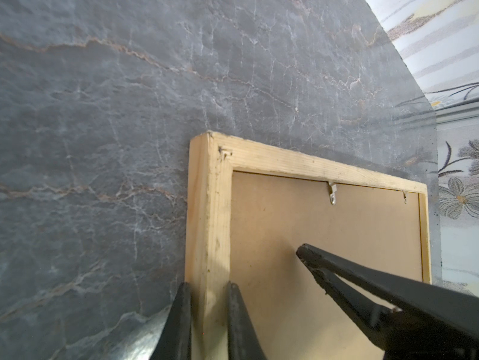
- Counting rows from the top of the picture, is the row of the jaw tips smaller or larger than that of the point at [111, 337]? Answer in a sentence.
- The row number is smaller for the jaw tips.
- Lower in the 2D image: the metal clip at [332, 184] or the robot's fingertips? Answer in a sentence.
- The robot's fingertips are lower in the 2D image.
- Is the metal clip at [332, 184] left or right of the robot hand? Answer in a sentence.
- Relative to my fingers, the metal clip at [332, 184] is on my right.
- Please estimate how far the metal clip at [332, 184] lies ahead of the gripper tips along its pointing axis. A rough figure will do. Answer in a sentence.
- Projected onto the approach axis, the distance from the fingertips to the metal clip at [332, 184] comes to 9 centimetres.
